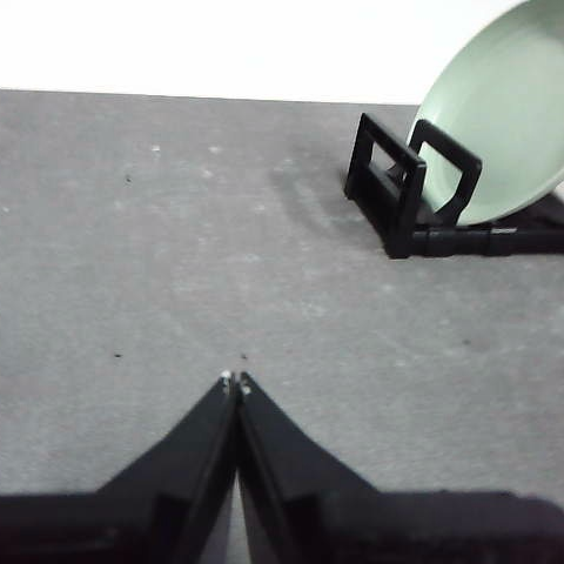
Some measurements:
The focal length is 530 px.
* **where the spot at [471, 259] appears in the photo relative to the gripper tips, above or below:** above
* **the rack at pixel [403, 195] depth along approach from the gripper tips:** 11.4 inches
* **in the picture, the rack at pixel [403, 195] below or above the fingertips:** above
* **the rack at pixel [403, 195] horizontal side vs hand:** right
